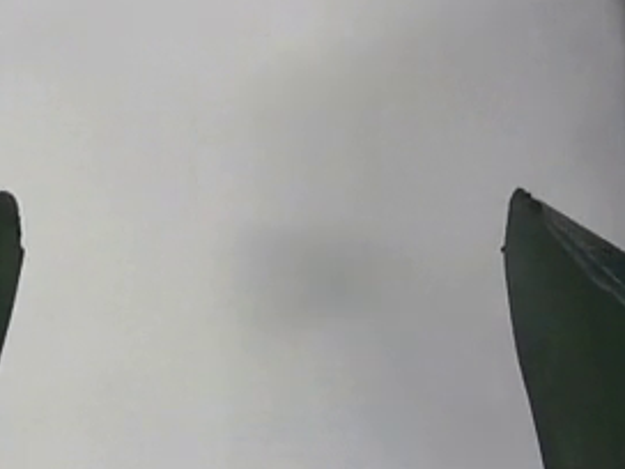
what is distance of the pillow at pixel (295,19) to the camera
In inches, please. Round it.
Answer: 8
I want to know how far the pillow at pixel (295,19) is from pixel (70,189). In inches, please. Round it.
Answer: 3
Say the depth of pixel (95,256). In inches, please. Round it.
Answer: 9
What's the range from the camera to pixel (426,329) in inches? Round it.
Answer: 8
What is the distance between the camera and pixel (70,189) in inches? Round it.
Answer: 9
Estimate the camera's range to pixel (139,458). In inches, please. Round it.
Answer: 8
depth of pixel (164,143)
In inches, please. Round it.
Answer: 9
